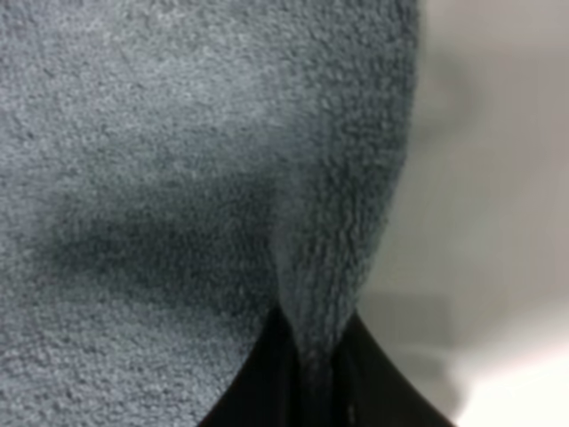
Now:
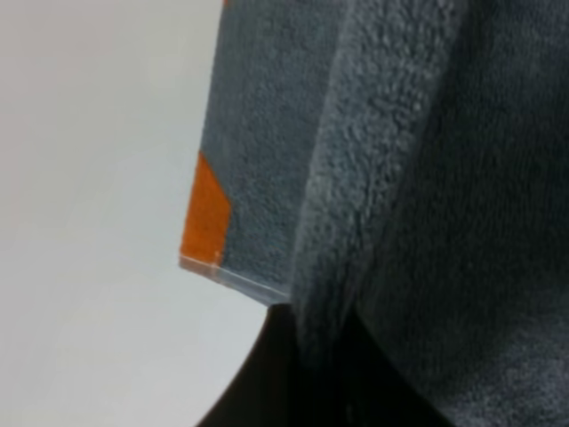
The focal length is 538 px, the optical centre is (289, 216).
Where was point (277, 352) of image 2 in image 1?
on the gripper
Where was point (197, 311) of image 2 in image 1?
out of view
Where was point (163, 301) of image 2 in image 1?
out of view
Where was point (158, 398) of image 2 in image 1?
out of view
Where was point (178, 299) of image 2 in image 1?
out of view
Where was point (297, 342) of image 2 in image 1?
on the gripper
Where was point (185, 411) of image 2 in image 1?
out of view
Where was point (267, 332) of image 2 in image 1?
on the gripper
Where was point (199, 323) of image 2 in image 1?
out of view
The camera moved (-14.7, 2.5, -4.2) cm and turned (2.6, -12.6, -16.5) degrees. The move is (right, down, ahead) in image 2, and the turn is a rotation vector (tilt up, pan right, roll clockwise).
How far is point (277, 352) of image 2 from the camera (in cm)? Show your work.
Same point in image 1: it moves with the camera, so can't triangulate
Depth by eye ≈ 10.0 cm
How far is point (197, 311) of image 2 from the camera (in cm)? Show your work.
Same point in image 1: out of view, so can't triangulate
Depth by eye ≈ 22.2 cm
